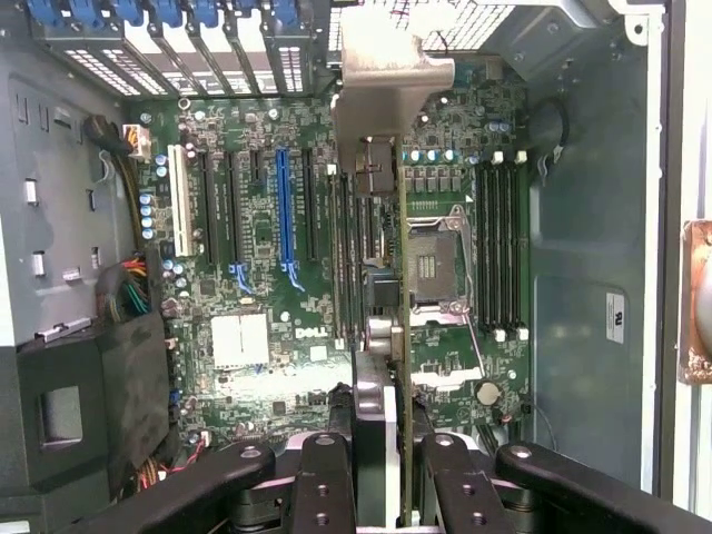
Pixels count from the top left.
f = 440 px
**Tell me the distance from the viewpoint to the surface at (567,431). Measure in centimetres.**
32.8 cm.

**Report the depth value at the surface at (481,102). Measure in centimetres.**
36.4 cm or so.

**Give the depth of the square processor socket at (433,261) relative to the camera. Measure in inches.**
Around 14.6 in.

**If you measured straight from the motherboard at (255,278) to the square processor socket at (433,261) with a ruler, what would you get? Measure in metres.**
0.149 m

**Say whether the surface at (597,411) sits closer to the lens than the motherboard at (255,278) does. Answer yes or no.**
Yes.

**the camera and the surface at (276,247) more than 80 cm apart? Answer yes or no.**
No.

